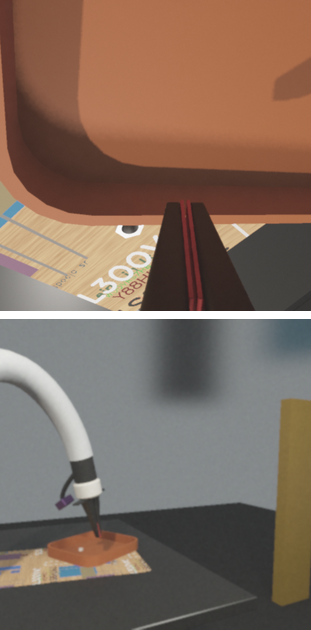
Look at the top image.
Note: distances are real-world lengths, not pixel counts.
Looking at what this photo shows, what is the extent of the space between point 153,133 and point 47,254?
0.111m

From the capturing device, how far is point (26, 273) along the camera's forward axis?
222 mm

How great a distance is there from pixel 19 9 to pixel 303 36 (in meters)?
0.132

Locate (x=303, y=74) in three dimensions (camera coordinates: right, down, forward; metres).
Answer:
(0.080, -0.044, 0.173)

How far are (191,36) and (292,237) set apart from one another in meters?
0.187

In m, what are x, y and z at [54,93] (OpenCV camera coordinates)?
(-0.047, -0.029, 0.155)

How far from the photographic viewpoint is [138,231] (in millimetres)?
208

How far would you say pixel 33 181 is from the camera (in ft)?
0.519

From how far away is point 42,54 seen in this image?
0.145 metres

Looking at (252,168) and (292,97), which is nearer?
(292,97)

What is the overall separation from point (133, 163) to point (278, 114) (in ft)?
0.289

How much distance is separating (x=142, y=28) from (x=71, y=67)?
37 millimetres

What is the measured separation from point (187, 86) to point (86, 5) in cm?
6.0

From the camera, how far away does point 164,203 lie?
18.3 cm

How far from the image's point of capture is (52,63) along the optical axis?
5.80 inches

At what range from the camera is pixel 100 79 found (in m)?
0.155

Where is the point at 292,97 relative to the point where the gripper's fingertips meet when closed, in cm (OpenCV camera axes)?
(6.6, -5.5, 5.5)

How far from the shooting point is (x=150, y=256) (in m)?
0.237

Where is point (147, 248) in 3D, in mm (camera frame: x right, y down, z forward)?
(-6, 66, 232)

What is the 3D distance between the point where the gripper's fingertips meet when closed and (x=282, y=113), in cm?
9.8

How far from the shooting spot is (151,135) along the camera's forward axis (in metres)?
0.177
